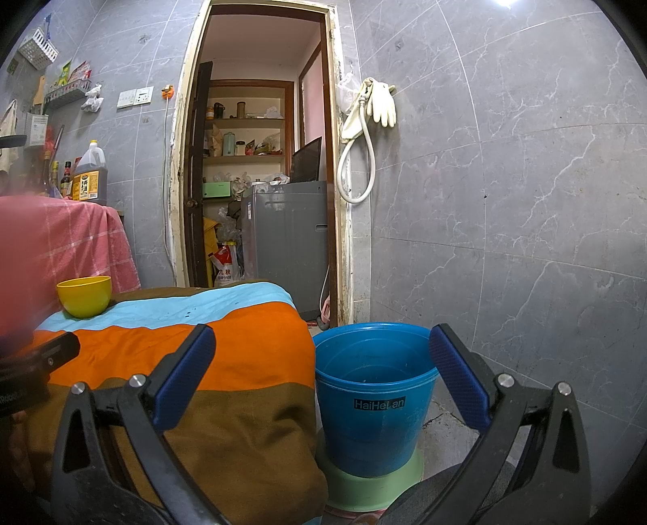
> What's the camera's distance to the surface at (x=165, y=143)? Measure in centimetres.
roughly 77.1 cm
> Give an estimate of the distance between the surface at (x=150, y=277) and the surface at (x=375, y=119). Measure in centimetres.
roughly 104.0 cm
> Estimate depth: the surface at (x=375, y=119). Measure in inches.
roughly 30.7 in
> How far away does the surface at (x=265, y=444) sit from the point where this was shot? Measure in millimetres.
roughly 166 mm
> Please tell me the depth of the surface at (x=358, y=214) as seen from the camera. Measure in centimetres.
roughly 109.0 cm
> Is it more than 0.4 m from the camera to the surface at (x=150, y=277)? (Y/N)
Y
